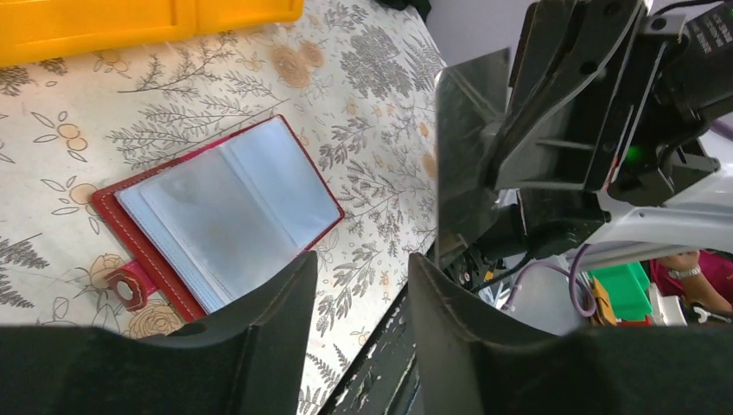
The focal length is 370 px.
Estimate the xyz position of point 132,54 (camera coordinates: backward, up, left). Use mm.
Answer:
(-242, 103, 155)

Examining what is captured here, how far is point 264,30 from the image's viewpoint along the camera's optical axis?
0.339 m

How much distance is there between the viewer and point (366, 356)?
0.303 metres

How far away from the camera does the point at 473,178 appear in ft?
0.539

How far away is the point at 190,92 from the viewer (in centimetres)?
26.5

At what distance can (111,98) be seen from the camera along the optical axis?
8.79 inches

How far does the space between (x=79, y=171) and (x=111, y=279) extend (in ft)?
0.204

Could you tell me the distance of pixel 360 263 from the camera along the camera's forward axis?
33.4 centimetres

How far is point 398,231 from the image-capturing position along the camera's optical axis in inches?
15.31

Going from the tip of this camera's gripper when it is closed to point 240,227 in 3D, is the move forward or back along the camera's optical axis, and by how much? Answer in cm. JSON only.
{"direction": "forward", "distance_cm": 9.6}

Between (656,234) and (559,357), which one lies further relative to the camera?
(656,234)

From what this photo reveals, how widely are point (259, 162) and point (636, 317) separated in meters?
0.900

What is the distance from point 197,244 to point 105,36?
0.124 m

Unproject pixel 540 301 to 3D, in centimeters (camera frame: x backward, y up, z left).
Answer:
(-59.8, -14.6, -27.9)

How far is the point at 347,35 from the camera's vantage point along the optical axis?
44.1 centimetres

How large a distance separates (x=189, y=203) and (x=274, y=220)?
6.0cm

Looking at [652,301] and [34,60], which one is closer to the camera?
[34,60]

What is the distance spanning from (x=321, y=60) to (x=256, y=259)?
237 mm

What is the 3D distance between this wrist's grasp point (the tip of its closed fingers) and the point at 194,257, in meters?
0.122

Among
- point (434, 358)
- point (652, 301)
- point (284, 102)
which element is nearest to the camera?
point (434, 358)

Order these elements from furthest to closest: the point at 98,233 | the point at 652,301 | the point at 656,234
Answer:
1. the point at 652,301
2. the point at 656,234
3. the point at 98,233

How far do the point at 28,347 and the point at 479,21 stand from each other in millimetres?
748

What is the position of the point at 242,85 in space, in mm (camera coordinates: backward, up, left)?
(-301, 102, 102)

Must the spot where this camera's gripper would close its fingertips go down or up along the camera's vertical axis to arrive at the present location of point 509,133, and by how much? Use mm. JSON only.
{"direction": "up", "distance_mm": 56}

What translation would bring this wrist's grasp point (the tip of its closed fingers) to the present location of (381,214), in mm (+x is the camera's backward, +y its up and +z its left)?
(-227, 15, -15)

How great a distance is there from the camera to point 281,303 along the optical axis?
0.297ft

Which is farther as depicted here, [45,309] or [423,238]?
[423,238]
